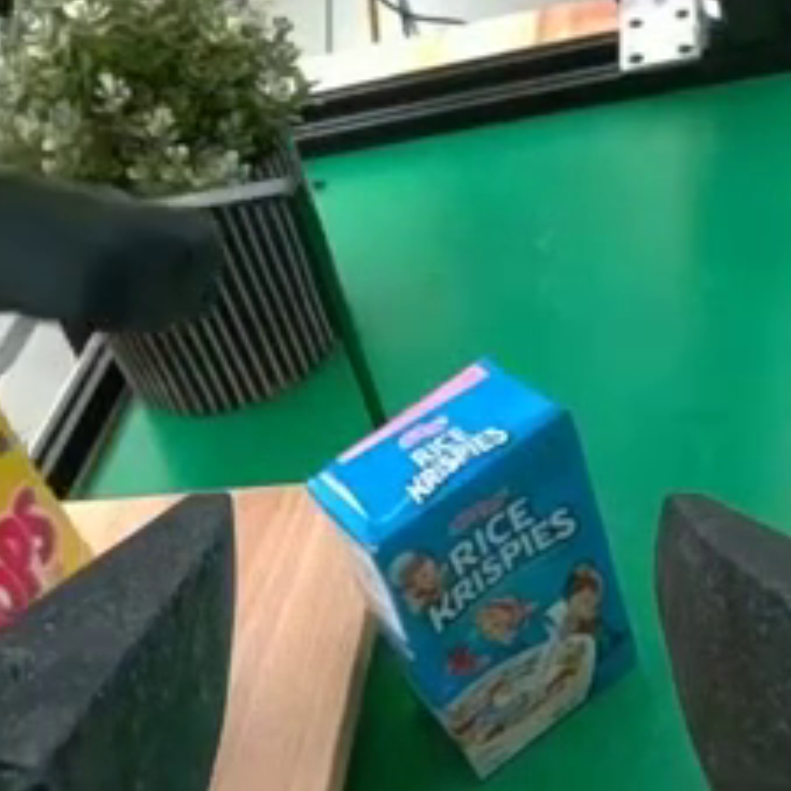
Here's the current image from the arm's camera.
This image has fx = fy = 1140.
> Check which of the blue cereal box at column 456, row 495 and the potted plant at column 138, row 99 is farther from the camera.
The potted plant
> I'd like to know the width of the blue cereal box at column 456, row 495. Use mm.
75 mm
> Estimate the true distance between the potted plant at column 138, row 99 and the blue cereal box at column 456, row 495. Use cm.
25.5 cm
